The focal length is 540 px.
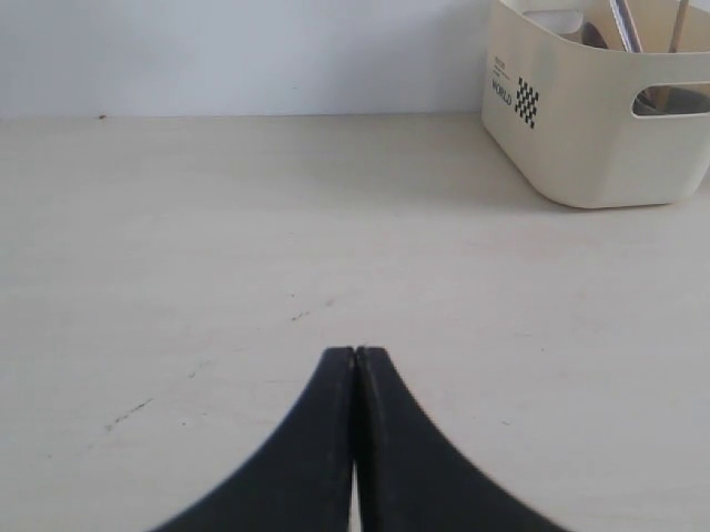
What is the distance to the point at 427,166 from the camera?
559 mm

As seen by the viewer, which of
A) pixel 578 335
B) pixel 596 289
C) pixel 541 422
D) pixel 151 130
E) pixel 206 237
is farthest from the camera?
pixel 151 130

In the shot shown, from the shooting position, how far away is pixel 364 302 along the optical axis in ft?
1.282

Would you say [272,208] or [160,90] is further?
[160,90]

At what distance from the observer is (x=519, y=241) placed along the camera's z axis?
0.454 metres

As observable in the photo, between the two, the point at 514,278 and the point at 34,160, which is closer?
the point at 514,278

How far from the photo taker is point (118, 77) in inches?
24.61

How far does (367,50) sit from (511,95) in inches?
7.05

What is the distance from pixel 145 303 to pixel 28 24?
0.391 metres

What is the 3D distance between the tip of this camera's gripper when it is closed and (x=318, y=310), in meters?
0.265

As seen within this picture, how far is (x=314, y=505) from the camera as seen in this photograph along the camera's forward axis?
0.062m

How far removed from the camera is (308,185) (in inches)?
20.72

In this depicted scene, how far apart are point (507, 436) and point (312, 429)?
252 mm

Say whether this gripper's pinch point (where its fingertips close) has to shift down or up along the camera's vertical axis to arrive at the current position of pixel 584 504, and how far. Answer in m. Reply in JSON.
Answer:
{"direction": "down", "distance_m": 0.098}

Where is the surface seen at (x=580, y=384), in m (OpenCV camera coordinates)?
(0.138, 0.086, 0.333)

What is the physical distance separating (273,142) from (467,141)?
21.5 centimetres

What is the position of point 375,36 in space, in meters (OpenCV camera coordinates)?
(0.025, -0.230, 0.612)

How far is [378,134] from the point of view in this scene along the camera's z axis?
0.622 m

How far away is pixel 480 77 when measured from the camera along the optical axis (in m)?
0.647

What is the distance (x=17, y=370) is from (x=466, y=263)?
1.034 feet

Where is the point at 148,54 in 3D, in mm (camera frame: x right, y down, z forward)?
(-228, -207, 611)

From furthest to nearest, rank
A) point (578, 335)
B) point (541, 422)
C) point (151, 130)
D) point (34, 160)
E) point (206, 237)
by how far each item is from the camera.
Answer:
point (151, 130) > point (34, 160) > point (206, 237) > point (578, 335) > point (541, 422)

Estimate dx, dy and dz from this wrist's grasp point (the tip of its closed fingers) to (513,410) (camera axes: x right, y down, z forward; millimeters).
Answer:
(91, 66, 197)

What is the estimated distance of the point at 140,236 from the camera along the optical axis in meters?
0.455

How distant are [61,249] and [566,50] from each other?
1.407 ft

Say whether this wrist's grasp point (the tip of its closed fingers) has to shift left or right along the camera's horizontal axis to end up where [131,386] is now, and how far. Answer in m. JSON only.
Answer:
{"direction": "left", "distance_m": 0.135}

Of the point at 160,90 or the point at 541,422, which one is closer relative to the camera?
the point at 541,422
